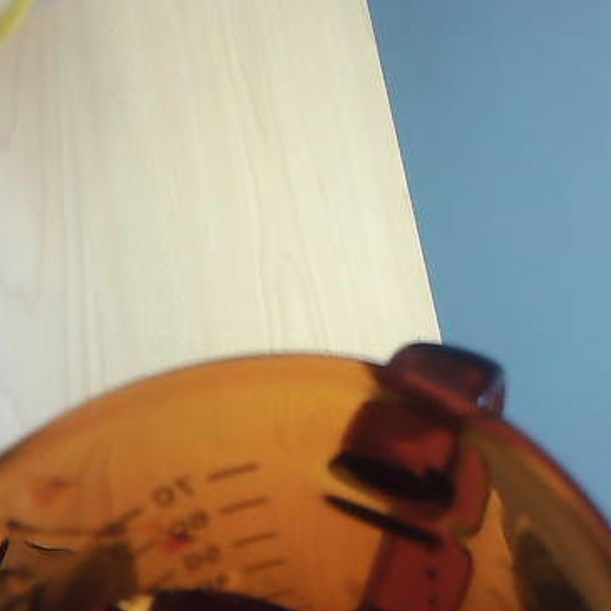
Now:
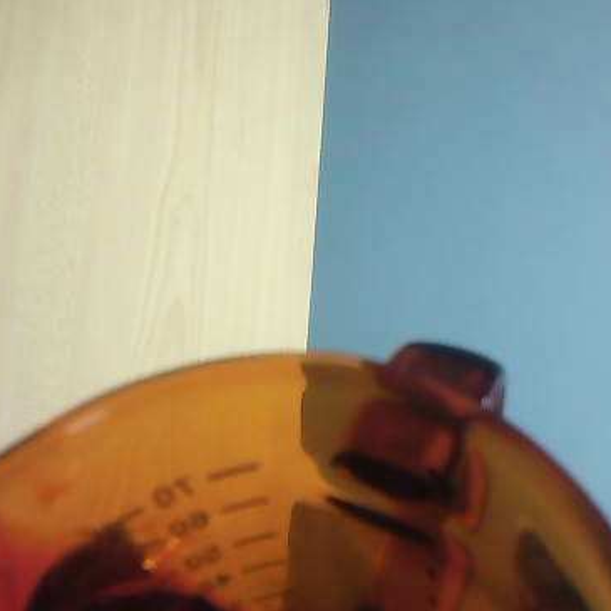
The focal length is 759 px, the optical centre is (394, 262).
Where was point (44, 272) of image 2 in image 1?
[167, 359]
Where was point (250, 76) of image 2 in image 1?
[314, 125]
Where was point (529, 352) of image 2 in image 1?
out of view
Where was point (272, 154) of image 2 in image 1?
[357, 192]
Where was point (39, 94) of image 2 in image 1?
[118, 200]
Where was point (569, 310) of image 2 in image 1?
out of view
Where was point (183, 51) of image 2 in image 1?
[242, 121]
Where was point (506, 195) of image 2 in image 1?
[599, 157]
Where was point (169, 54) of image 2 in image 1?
[230, 128]
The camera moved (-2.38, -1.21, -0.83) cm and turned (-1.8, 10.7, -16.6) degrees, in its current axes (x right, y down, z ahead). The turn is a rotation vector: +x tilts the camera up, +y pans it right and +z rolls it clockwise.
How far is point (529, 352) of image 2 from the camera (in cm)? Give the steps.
In image 1: out of view, so can't triangulate
Depth ≈ 59.2 cm
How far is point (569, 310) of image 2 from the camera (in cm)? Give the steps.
In image 1: out of view, so can't triangulate
Depth ≈ 58.5 cm
